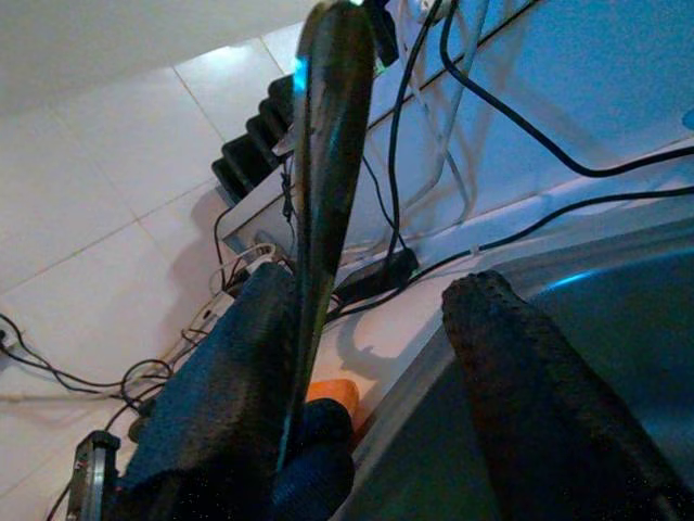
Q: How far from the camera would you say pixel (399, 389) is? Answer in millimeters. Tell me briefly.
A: From where the picture was taken, pixel (399, 389) is about 381mm away.
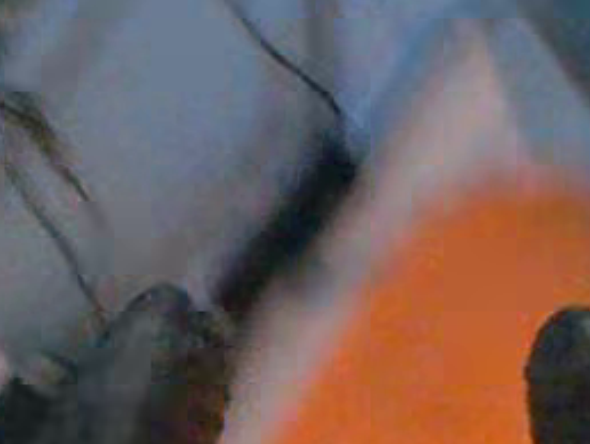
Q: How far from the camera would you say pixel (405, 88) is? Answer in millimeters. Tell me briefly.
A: From where the picture was taken, pixel (405, 88) is about 627mm away.
